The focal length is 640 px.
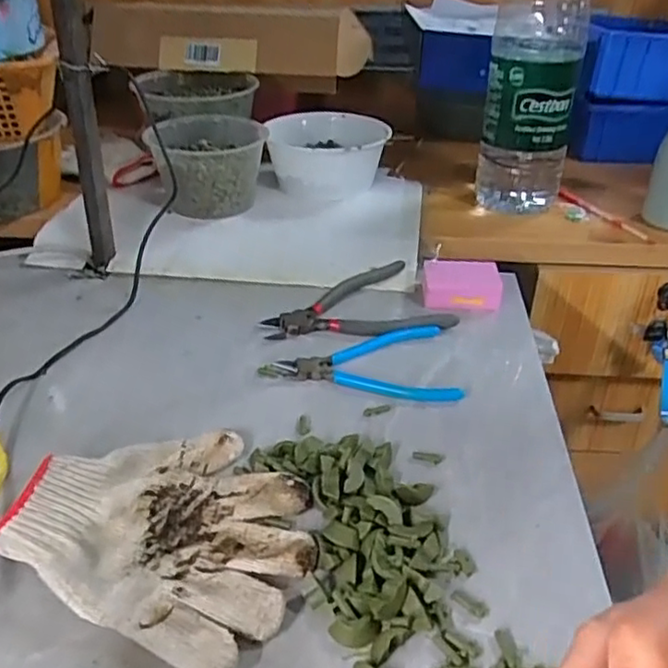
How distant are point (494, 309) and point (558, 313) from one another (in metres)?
0.183

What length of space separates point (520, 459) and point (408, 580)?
5.52 inches

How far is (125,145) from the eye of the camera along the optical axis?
0.909m

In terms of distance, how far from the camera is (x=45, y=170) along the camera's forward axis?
0.792 meters

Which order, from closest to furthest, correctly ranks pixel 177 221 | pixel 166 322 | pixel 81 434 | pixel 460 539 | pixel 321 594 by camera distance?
pixel 321 594, pixel 460 539, pixel 81 434, pixel 166 322, pixel 177 221

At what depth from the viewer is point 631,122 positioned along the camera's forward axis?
0.916m

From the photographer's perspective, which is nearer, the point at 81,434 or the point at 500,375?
the point at 81,434

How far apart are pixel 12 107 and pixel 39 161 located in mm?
71

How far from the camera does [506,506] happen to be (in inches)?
16.56

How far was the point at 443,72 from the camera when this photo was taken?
910 mm

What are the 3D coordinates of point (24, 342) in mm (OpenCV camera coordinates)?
(-285, 8, 594)

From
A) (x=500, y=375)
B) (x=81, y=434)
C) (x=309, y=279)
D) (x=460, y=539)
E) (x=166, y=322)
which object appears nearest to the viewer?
(x=460, y=539)

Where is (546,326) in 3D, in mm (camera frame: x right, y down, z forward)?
(257, -9, 779)

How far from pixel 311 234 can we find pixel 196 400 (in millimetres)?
295

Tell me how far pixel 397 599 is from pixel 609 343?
21.65 inches

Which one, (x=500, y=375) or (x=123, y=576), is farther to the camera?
(x=500, y=375)

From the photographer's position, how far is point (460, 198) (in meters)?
0.851

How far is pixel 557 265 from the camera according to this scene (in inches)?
29.54

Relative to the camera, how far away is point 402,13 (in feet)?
3.866

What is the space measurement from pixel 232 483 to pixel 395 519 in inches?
4.29

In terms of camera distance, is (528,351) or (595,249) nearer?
(528,351)

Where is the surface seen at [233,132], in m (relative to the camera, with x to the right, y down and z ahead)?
(-0.131, -0.263, 0.840)

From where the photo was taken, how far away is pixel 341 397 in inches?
20.70
